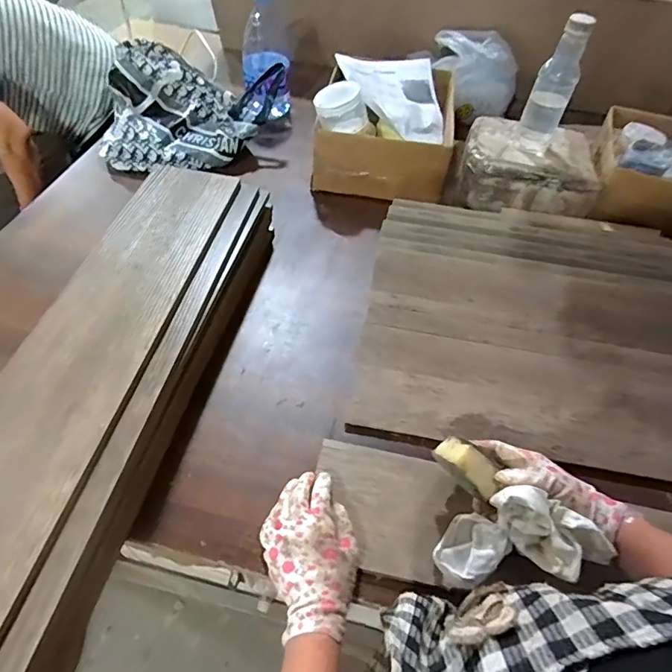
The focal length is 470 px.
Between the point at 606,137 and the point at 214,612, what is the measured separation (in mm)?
1396

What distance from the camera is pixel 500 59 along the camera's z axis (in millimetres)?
978

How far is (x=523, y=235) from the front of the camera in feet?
2.35

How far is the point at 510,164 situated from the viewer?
2.636ft

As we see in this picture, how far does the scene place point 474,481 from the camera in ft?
1.58

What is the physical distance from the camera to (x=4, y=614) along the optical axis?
0.37m

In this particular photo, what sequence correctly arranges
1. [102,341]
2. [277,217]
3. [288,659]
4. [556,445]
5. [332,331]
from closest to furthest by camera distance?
[288,659] < [102,341] < [556,445] < [332,331] < [277,217]

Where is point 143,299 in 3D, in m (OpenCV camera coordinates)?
(-0.234, -0.045, 0.575)

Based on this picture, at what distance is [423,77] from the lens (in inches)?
38.31

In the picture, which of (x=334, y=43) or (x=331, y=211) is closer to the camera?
(x=331, y=211)

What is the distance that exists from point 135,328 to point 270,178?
49.3 cm

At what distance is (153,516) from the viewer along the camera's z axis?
0.52 m

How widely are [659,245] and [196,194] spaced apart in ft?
2.26

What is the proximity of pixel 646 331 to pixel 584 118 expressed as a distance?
0.66 m

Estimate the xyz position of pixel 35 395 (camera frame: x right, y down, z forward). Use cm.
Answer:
(-30.7, 6.1, 48.3)

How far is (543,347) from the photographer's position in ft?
2.09

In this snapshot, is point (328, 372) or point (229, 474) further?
point (328, 372)

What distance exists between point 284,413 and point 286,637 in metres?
0.26

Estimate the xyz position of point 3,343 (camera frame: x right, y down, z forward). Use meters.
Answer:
(-0.444, 0.010, 0.632)

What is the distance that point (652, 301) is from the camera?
0.66 meters

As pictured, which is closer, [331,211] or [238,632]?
[331,211]

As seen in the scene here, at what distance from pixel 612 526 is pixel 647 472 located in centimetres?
16.2

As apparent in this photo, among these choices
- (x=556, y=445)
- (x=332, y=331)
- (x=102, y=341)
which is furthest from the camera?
(x=332, y=331)
